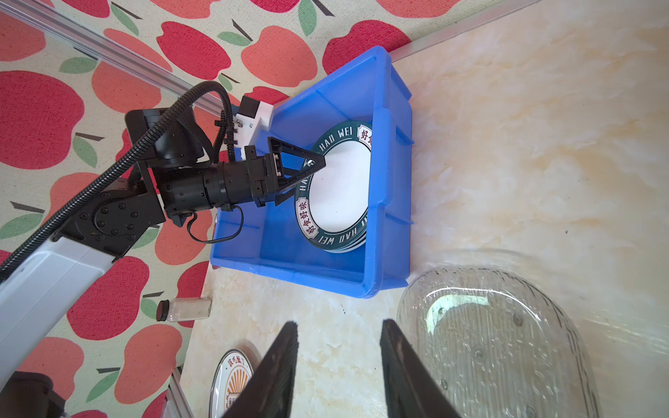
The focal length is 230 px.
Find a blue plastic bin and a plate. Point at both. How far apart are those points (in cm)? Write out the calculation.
Blue plastic bin: at (363, 92), depth ~ 30.7 cm
Plate: at (333, 193), depth ~ 36.1 cm
Gap across the image ~ 13.0 cm
Depth gap = 36.1 - 30.7 = 5.4 cm
Straight-line distance = sqrt(gap across the image**2 + depth gap**2) = sqrt(13.0**2 + 5.4**2) = 14.1 cm
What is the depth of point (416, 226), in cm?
28.1
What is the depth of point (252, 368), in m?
0.068
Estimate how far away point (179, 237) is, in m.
0.672
